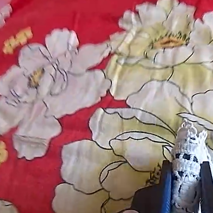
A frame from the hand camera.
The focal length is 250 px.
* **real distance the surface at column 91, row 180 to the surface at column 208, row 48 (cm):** 15.7
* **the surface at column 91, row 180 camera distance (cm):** 17.1
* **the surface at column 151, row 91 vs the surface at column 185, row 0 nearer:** surface at column 151, row 91
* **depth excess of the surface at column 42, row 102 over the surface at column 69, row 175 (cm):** 6.1
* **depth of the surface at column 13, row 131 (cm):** 23.6
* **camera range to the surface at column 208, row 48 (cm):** 21.3
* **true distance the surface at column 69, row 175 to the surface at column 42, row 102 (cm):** 8.9
